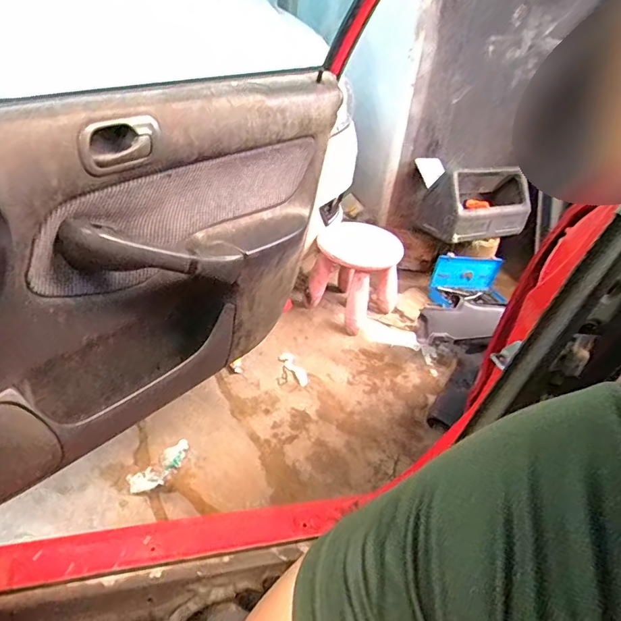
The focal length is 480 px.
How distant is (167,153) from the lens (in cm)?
70.1

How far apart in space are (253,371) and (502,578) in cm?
131.6

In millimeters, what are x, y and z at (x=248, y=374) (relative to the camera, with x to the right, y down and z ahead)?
(-188, 195, 1443)

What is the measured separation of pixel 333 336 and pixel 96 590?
1.116 metres

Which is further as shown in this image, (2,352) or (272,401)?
(272,401)

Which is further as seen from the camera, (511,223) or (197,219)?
(511,223)

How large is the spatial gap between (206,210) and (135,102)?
21.1cm

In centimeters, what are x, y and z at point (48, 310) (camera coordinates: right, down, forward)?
(-36.3, 0.0, 66.1)

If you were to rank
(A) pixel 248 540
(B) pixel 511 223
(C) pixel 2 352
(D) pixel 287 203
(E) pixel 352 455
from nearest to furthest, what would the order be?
(C) pixel 2 352
(A) pixel 248 540
(D) pixel 287 203
(E) pixel 352 455
(B) pixel 511 223

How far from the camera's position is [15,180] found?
0.553m

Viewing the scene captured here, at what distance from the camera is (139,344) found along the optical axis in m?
0.851

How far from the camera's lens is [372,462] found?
123.9 cm

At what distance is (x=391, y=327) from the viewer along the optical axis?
1.732 meters

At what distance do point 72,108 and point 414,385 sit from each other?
3.987 feet

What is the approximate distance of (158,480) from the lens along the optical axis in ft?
3.656

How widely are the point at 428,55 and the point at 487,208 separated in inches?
25.37

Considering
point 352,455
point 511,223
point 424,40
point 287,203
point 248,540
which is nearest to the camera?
point 248,540

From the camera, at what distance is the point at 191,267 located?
2.439 feet

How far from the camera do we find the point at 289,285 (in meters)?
1.031

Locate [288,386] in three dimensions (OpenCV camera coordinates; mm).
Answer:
(-65, 225, 1419)

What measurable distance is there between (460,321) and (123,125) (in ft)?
3.871

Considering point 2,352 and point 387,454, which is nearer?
point 2,352

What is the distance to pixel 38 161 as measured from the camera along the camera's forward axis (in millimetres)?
571
